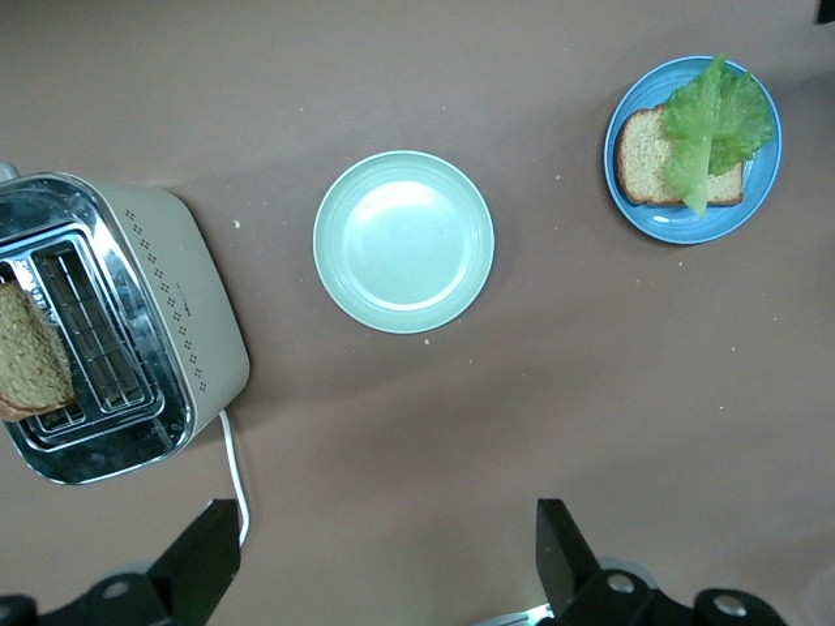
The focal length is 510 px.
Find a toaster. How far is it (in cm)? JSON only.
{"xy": [111, 261], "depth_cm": 39.3}
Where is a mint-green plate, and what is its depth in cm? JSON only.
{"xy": [405, 241], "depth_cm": 57.2}
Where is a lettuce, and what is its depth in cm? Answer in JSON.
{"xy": [718, 120], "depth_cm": 52.7}
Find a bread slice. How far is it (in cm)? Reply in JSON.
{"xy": [642, 150], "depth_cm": 55.0}
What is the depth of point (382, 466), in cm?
62.4
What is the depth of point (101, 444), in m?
0.417
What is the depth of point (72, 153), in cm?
54.7
